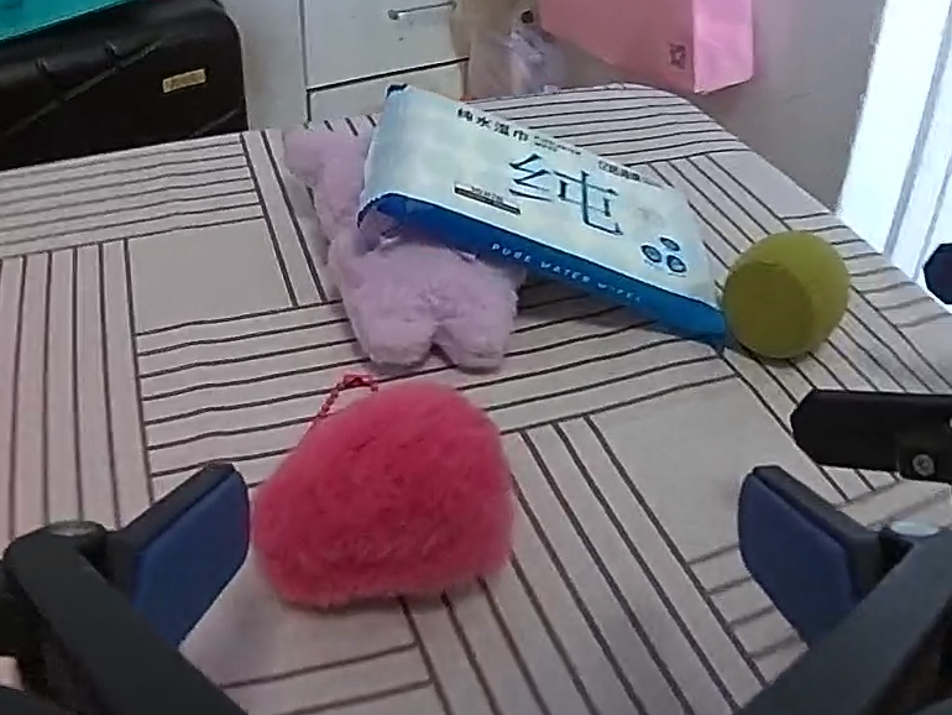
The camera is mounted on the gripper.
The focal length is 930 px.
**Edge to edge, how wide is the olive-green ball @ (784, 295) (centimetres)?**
Approximately 4.4cm.

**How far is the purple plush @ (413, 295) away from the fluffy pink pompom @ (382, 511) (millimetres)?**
Approximately 89mm.

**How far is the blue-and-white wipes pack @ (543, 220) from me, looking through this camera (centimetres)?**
Approximately 28.8cm.

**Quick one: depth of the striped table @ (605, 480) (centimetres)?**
Approximately 24.8cm.

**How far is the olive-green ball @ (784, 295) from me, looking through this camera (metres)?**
Approximately 0.278m.

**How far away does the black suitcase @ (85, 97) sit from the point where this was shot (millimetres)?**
Approximately 852mm.

